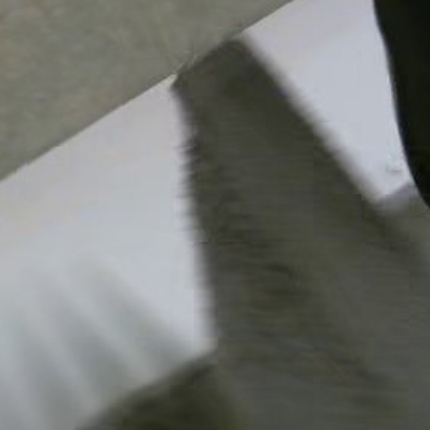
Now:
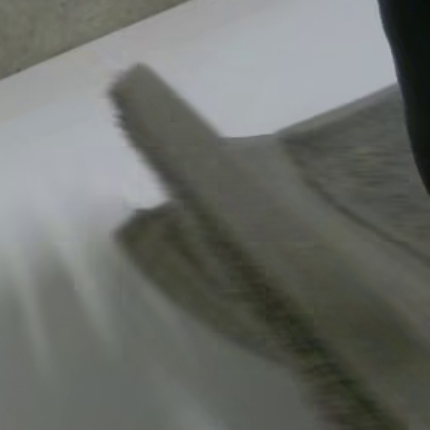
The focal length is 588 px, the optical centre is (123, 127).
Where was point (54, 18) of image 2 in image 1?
[33, 117]
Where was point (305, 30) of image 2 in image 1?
[309, 102]
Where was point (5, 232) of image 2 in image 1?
[34, 400]
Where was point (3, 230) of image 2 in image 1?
[31, 398]
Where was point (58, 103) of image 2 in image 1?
[58, 217]
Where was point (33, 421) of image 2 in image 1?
out of view
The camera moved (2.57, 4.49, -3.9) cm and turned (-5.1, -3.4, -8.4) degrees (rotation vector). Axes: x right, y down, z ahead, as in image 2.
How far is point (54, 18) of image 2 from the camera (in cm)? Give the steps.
Same point in image 1: (33, 117)
Lens distortion: small
Corrected for the turn = (33, 117) rotated by (5.1, 3.4, 8.4) degrees = (74, 54)
Parallax in y = 54 - 18 = 36 px
Pixels from centre = 54 - 127 = -73 px
Depth = (focal length × move down - pixels from centre × move ahead) / parallax = (588 × 4.49 - (-73) × (-3.9)) / 36 = (2640.12 - 284.7) / 36 = 2355.42 / 36 = 65.4 cm
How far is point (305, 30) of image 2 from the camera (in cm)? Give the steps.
Same point in image 1: (309, 102)
Lens distortion: small
Corrected for the turn = (309, 102) rotated by (5.1, 3.4, 8.4) degrees = (355, 79)
Parallax in x = 355 - 305 = 50 px
Pixels from centre = 355 - 123 = 232 px
Depth = (focal length × move right - pixels from centre × move ahead) / parallax = (588 × 2.57 - 232 × (-3.9)) / 50 = (1511.16 - (-904.8)) / 50 = 2415.96 / 50 = 48.3 cm
